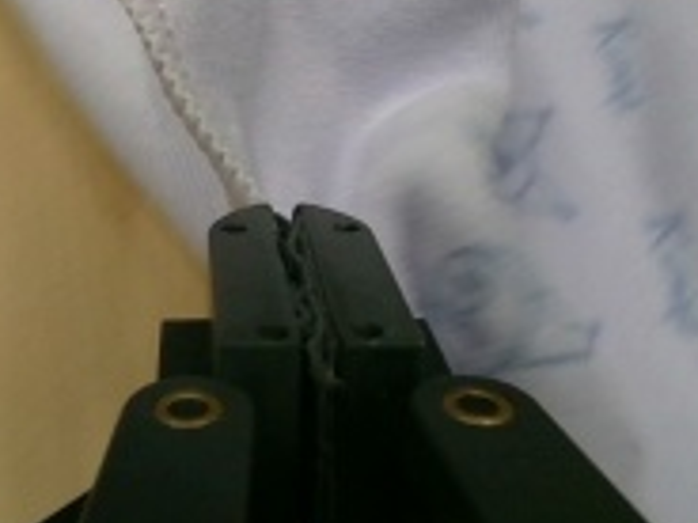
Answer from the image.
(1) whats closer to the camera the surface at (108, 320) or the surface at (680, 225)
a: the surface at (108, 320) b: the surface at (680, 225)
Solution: a
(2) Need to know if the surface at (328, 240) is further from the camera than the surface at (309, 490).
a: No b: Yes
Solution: b
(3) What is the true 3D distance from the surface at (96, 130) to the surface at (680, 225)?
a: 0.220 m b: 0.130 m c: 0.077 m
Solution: b
